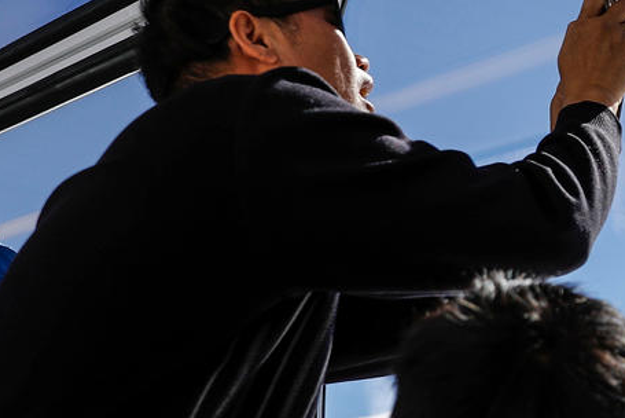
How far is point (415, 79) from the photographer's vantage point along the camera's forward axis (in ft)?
8.65

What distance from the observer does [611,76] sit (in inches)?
45.9

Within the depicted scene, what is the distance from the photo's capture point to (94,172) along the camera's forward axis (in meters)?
1.08

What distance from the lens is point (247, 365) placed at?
1.08m

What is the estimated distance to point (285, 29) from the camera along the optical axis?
4.52ft

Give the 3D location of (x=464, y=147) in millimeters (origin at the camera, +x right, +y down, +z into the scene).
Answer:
(310, -124, 2523)

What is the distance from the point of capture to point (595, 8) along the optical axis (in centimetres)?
122

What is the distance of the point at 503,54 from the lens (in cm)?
248

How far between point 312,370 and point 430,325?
16 cm

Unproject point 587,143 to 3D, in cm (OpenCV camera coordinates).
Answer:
(24, -6, 108)

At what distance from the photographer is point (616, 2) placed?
1.22 meters

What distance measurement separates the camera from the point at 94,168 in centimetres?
108

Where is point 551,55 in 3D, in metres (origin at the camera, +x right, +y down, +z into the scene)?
(0.46, -0.30, 2.40)
